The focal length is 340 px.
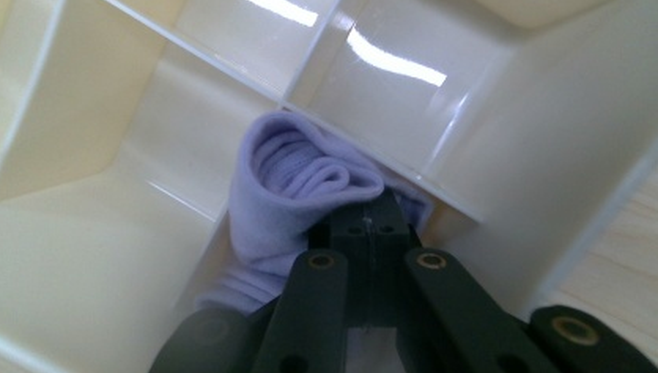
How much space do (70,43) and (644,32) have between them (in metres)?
0.129

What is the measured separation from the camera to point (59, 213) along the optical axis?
0.102m

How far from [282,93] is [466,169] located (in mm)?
70

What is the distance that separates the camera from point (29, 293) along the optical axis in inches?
2.93

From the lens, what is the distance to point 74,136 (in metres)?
0.105

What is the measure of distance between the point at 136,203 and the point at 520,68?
0.466ft

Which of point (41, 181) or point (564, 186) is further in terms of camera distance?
point (41, 181)

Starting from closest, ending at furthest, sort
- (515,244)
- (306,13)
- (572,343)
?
1. (572,343)
2. (515,244)
3. (306,13)

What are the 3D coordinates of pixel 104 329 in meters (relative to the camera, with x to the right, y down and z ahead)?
(-0.051, 0.032, 0.076)

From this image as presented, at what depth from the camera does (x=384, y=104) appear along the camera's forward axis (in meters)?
0.126

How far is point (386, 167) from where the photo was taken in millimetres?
98

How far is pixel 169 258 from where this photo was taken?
0.111 meters

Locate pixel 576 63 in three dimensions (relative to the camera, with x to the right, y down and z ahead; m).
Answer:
(0.060, -0.030, 0.083)

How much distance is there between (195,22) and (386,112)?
77 mm

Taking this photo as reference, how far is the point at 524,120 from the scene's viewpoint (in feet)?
0.304

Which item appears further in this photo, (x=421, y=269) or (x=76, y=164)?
(x=76, y=164)

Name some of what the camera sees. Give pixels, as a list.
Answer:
- rolled sock (298,186)

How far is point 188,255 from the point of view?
0.117 m
